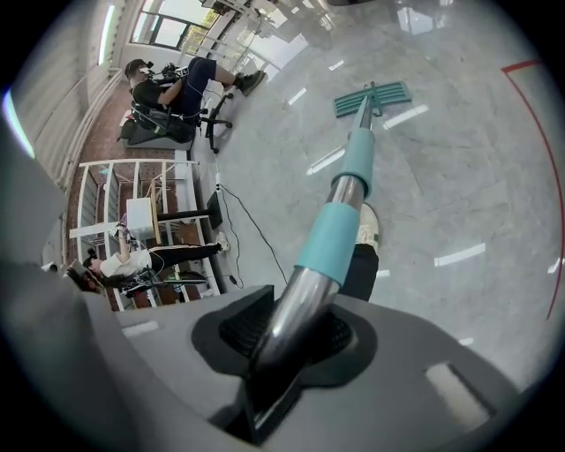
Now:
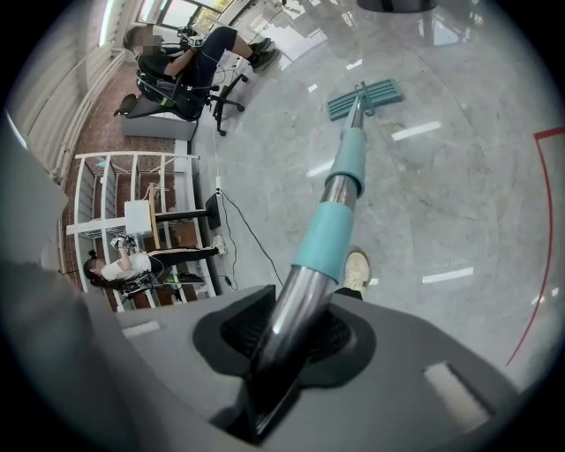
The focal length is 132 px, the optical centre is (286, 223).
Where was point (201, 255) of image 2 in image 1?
[204, 253]
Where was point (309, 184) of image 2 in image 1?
[303, 153]
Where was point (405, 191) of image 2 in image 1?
[393, 133]
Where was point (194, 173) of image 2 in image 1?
[195, 179]
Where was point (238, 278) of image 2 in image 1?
[243, 275]
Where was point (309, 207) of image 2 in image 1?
[306, 173]
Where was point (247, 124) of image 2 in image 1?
[242, 119]
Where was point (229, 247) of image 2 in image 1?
[232, 242]
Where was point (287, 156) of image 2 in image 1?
[280, 134]
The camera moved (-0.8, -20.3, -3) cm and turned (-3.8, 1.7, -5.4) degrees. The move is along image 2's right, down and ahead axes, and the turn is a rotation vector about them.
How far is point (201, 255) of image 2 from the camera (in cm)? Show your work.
In image 1: (204, 253)
Lens distortion: too large to triangulate
Depth ≈ 120.0 cm
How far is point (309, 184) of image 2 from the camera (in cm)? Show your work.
In image 1: (303, 153)
Lens distortion: too large to triangulate
Depth ≈ 63.9 cm
